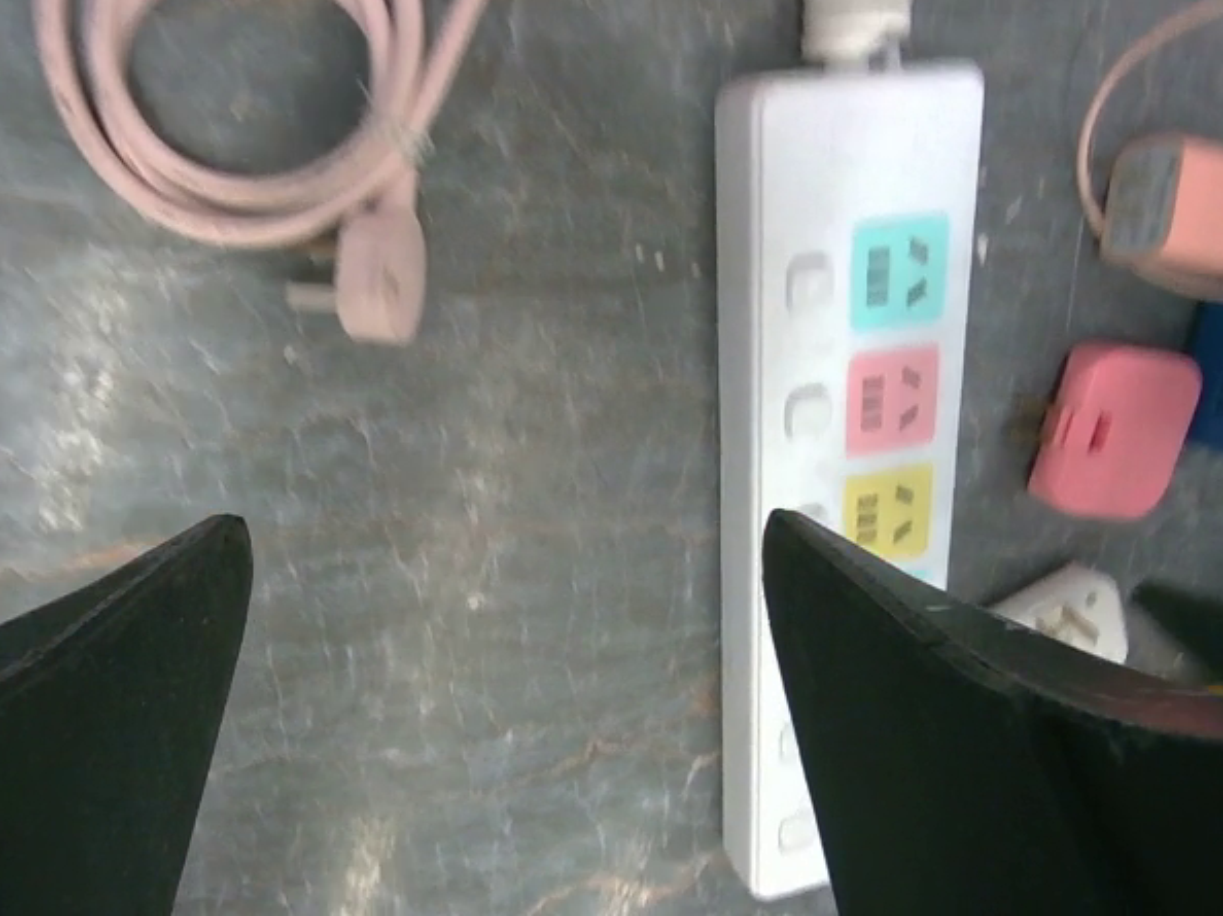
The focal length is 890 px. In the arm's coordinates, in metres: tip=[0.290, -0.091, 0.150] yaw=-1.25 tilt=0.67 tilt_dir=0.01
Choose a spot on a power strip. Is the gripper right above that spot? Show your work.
Power strip: at (849, 145)
Where the gripper would land: (402, 377)
Offset right in the picture: about 0.131 m
Offset up in the picture: about 0.070 m
Picture right, in the arm's axes = (cos(yaw), sin(yaw)) = (cos(-1.25), sin(-1.25)) = (0.315, -0.949)
Picture up, in the arm's axes = (-sin(yaw), cos(yaw)) = (0.949, 0.315)
Move = offset right * picture right + offset up * picture up = 0.131 * (0.315, -0.949) + 0.070 * (0.949, 0.315) = (0.108, -0.102) m
New position = tip + move = (0.290, -0.091) + (0.108, -0.102) = (0.398, -0.193) m
Length of the move = sqrt(0.108^2 + (-0.102)^2) = 0.149 m
Lined up (within 0.02 m)? 0.149 >= 0.02, so no
